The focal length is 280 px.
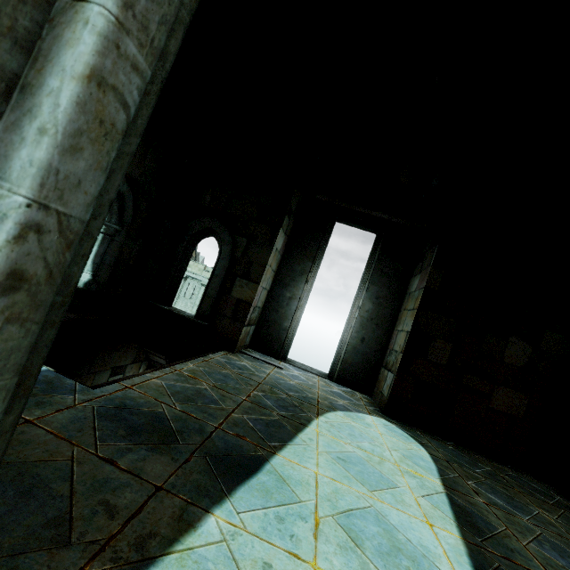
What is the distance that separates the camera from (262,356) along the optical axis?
6.56m

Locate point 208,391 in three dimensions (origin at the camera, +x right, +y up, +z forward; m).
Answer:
(-0.89, -1.24, 3.33)

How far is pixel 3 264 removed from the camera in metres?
0.48

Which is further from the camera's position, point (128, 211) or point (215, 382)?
point (128, 211)

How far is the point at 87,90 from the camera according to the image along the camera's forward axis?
0.51 m

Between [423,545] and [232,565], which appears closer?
[232,565]

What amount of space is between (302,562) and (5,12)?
2215mm

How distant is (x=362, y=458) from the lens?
3.05 metres

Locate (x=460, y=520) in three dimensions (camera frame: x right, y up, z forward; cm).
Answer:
(155, -207, 250)

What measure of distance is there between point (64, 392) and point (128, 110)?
2.46 m

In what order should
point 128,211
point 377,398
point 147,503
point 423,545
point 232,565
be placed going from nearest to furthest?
1. point 232,565
2. point 147,503
3. point 423,545
4. point 128,211
5. point 377,398

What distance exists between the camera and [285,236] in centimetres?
668

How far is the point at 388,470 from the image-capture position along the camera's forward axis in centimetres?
298

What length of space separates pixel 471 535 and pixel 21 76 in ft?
11.9

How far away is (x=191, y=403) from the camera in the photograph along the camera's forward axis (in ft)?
9.31

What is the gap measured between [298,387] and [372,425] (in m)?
1.31

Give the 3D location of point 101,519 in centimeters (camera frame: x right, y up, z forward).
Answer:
(-85, -109, 132)

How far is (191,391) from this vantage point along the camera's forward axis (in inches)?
124

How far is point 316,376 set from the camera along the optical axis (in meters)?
6.61

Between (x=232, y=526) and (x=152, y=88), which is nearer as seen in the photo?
(x=152, y=88)

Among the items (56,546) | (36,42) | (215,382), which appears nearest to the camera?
(36,42)

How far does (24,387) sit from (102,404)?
190 centimetres

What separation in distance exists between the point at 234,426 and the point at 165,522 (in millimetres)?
1296
